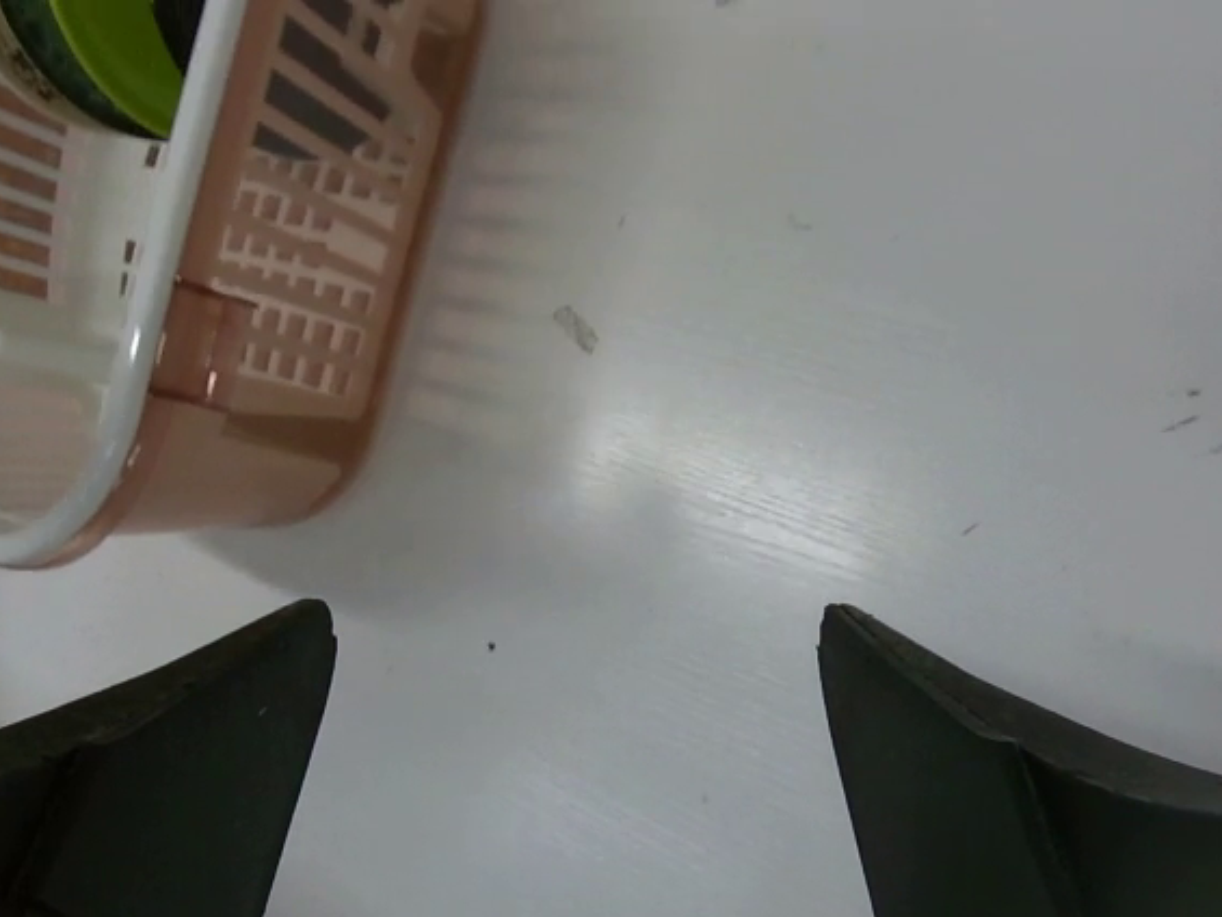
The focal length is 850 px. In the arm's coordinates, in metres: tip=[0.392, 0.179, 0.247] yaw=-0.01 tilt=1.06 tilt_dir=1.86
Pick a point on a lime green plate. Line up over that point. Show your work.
Lime green plate: at (113, 37)
Spot straight below the gripper: (851, 615)
Error right in the image ≈ -0.314 m
Error up in the image ≈ 0.277 m
Image right, in the arm's axes = (cos(yaw), sin(yaw)) = (cos(-0.01), sin(-0.01)) = (1.000, -0.010)
Image up, in the arm's axes = (-sin(yaw), cos(yaw)) = (0.010, 1.000)
Move = error right × image right + error up × image up = -0.314 × (1.000, -0.010) + 0.277 × (0.010, 1.000) = (-0.311, 0.280) m
Goal = tip + move = (0.392, 0.179) + (-0.311, 0.280) = (0.081, 0.459) m
Length of the move = √((-0.311)² + 0.280²) = 0.418 m
Lined up to begin with (within 0.02 m)? 0.418 ≥ 0.02, so no
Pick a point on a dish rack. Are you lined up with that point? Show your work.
Dish rack: at (145, 334)
Spot straight below the gripper: (851, 615)
Error right in the image ≈ -0.221 m
Error up in the image ≈ 0.104 m
Image right, in the arm's axes = (cos(yaw), sin(yaw)) = (cos(-0.01), sin(-0.01)) = (1.000, -0.010)
Image up, in the arm's axes = (-sin(yaw), cos(yaw)) = (0.010, 1.000)
Move = error right × image right + error up × image up = -0.221 × (1.000, -0.010) + 0.104 × (0.010, 1.000) = (-0.220, 0.106) m
Goal = tip + move = (0.392, 0.179) + (-0.220, 0.106) = (0.172, 0.285) m
Length of the move = √((-0.220)² + 0.106²) = 0.244 m
Lined up (within 0.02 m)? 0.244 ≥ 0.02, so no
